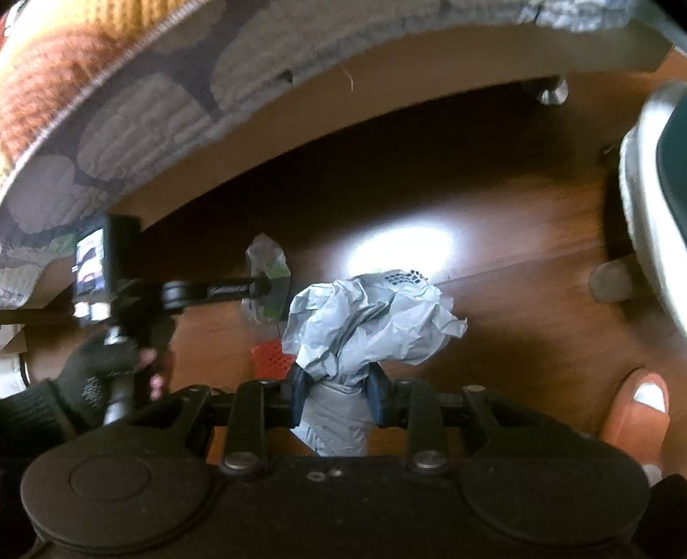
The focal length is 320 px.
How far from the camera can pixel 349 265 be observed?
0.418m

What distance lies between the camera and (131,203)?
0.677ft

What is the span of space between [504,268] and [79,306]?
1.440 ft

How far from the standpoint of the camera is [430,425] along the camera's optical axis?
0.233 ft

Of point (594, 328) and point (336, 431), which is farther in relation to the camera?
point (594, 328)

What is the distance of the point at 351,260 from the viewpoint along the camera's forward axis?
41.7 cm

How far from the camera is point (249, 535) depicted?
0.037m

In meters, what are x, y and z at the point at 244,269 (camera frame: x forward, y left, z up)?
(0.473, 0.147, 0.037)

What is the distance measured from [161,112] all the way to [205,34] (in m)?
0.054

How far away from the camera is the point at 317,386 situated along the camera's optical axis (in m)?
0.129

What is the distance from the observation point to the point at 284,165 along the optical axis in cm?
44.9

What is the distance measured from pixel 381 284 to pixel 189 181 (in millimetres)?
170

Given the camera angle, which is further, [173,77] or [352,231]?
[352,231]

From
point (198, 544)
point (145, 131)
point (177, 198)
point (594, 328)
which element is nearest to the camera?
point (198, 544)

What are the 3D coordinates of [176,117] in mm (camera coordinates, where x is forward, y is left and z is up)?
(134, 87, 93)

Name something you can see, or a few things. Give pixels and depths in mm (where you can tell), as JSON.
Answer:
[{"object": "bed leg", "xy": [549, 92]}, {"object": "red mesh", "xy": [272, 357]}, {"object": "wrapper", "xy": [266, 257], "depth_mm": 432}, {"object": "patterned quilt", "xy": [150, 107], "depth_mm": 119}, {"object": "crumpled grey plastic bag", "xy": [369, 323], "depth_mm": 127}]

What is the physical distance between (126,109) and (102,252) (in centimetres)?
11.5

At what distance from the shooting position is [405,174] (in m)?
0.390
